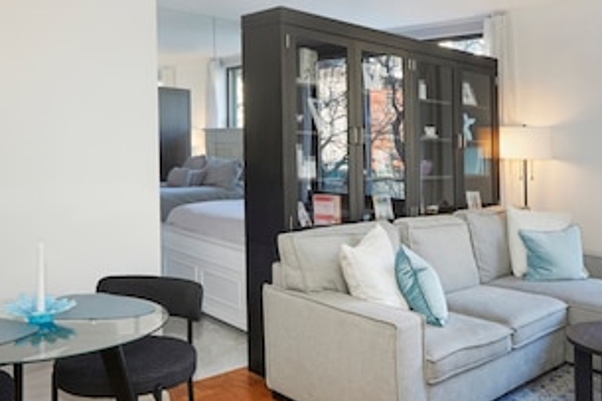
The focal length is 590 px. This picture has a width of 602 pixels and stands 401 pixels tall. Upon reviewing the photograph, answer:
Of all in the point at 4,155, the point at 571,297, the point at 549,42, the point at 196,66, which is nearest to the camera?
the point at 4,155

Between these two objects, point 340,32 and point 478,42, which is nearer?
point 340,32

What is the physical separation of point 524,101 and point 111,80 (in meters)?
3.44

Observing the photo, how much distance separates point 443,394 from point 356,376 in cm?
42

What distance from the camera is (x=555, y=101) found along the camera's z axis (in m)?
4.69

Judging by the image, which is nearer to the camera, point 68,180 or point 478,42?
point 68,180

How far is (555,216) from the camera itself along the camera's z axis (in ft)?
13.8

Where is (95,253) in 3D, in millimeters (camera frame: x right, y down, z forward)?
(-968, 255, 2953)

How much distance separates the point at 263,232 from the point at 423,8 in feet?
8.70

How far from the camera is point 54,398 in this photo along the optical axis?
2.61m

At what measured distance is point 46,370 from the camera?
9.49ft

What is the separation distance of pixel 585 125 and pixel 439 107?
1.21m

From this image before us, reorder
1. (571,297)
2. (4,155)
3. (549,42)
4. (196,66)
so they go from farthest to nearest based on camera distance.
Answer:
(196,66), (549,42), (571,297), (4,155)

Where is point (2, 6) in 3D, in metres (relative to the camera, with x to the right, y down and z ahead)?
(-1.25, -0.82, 2.65)

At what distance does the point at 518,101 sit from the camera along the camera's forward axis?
4.92 meters

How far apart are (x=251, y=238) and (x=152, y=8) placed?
4.76 ft

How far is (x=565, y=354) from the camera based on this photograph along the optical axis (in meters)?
3.60

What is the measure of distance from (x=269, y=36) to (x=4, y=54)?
1.42m

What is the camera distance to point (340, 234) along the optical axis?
11.2ft

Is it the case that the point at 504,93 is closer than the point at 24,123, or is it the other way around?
the point at 24,123

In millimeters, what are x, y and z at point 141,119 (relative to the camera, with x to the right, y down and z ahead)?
(-786, -408, 3064)

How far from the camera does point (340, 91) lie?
3.79 m

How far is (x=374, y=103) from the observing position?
13.3 feet
